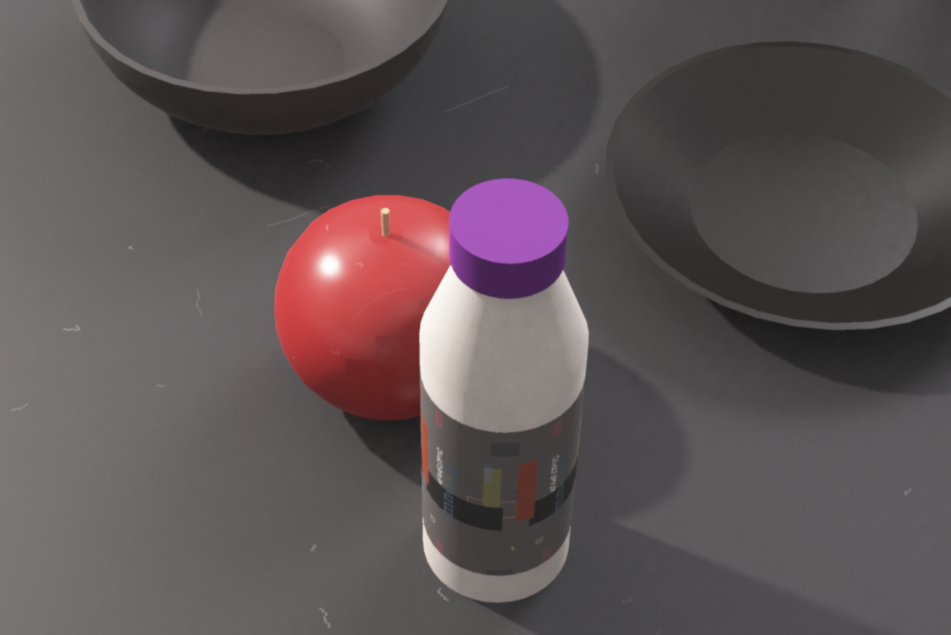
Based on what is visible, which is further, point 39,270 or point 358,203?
point 39,270

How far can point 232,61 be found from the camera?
2.235 feet

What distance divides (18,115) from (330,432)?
0.659 ft

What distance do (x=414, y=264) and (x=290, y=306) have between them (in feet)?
0.139

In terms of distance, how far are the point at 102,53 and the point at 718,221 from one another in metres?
0.232

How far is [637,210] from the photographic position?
60.9cm

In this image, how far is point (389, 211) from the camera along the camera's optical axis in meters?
0.539

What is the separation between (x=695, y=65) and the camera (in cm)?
65.7

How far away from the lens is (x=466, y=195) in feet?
1.429

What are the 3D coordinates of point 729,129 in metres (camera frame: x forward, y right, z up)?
(0.655, 0.098, 0.072)

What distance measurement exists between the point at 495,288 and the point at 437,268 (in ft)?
0.331

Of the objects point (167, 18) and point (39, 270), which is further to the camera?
point (167, 18)

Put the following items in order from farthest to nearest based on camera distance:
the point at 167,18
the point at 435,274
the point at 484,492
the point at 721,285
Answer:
the point at 167,18
the point at 721,285
the point at 435,274
the point at 484,492

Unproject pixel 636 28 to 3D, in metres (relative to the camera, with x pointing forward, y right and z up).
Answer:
(0.705, 0.066, 0.119)

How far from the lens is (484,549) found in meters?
0.501

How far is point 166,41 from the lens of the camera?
2.242 ft

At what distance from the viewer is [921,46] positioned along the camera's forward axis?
0.700m
